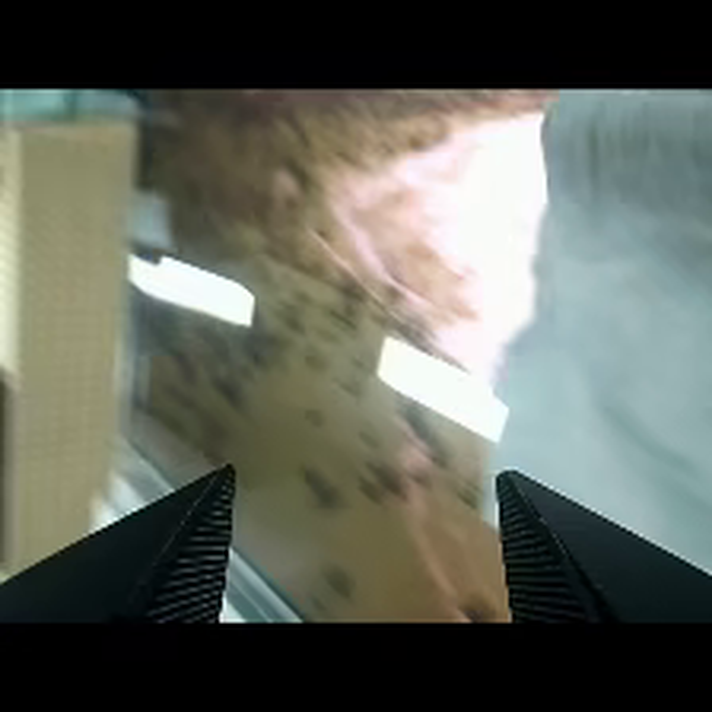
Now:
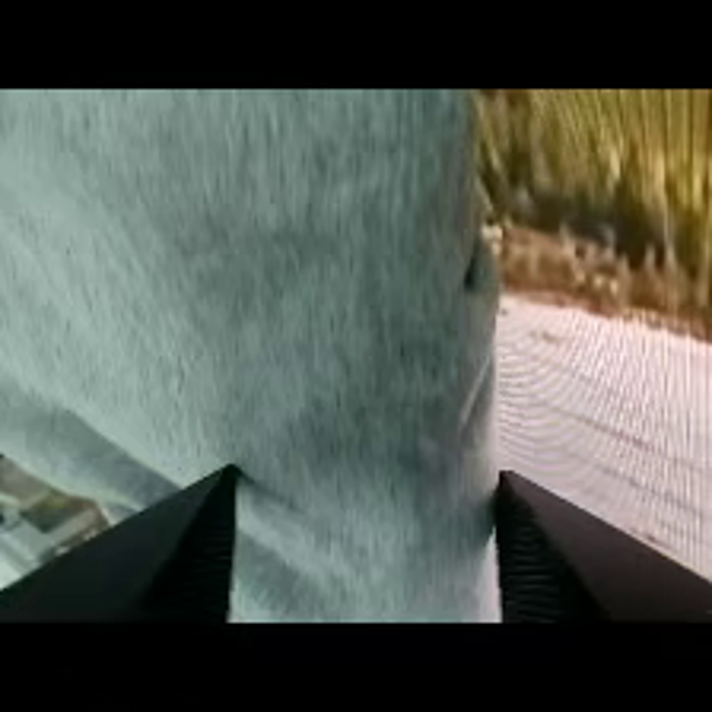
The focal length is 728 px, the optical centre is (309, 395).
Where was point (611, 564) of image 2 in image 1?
on the gripper
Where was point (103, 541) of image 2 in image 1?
on the gripper
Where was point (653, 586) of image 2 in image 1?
on the gripper
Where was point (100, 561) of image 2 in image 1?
on the gripper
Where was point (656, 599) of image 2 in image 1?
on the gripper
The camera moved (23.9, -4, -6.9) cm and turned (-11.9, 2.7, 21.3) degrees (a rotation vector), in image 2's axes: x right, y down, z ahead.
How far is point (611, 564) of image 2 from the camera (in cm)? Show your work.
In image 1: it moves with the camera, so can't triangulate
Depth by eye ≈ 12.3 cm
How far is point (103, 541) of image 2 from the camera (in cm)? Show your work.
In image 1: it moves with the camera, so can't triangulate
Depth by eye ≈ 13.0 cm
